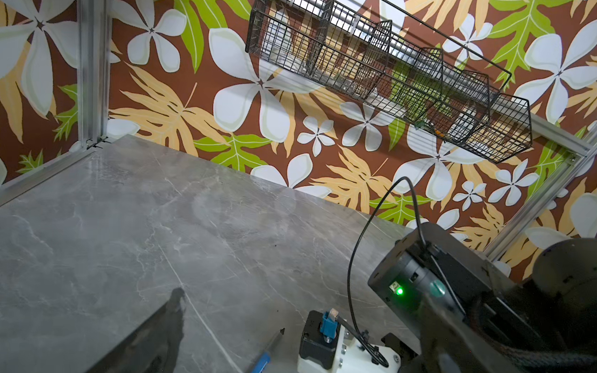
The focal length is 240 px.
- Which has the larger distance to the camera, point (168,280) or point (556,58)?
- That's point (556,58).
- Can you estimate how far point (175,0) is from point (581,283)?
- Approximately 643 mm.
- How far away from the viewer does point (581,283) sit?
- Estimated at 142 mm.
